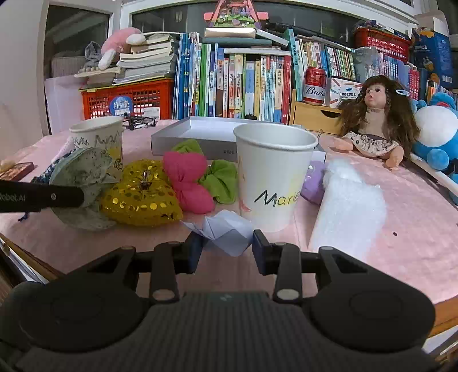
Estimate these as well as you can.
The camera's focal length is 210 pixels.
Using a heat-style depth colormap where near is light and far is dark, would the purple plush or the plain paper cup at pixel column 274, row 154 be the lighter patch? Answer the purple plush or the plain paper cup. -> the plain paper cup
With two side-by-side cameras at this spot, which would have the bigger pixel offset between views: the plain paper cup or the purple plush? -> the plain paper cup
